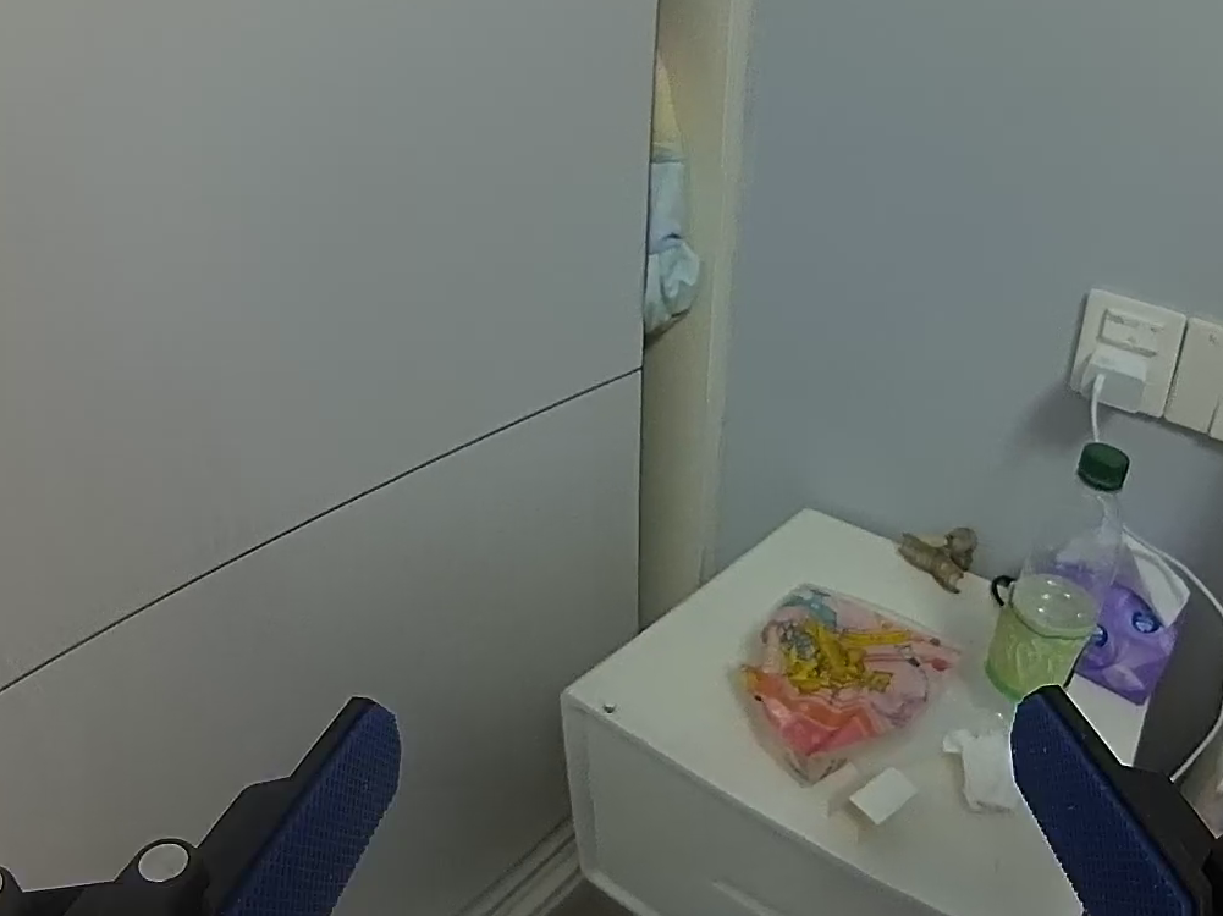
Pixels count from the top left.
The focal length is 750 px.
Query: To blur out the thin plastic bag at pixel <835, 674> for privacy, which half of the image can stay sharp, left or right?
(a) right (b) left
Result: b
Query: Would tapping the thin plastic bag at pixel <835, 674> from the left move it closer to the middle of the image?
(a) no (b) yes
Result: a
